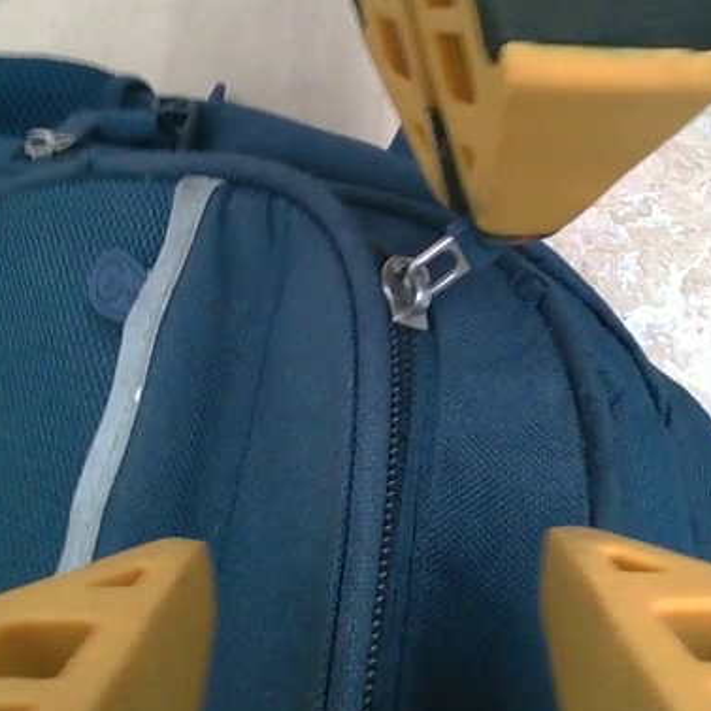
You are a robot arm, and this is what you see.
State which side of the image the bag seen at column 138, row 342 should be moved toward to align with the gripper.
right

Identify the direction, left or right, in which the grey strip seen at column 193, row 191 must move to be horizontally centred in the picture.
right

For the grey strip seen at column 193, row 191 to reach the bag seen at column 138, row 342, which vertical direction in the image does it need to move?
down

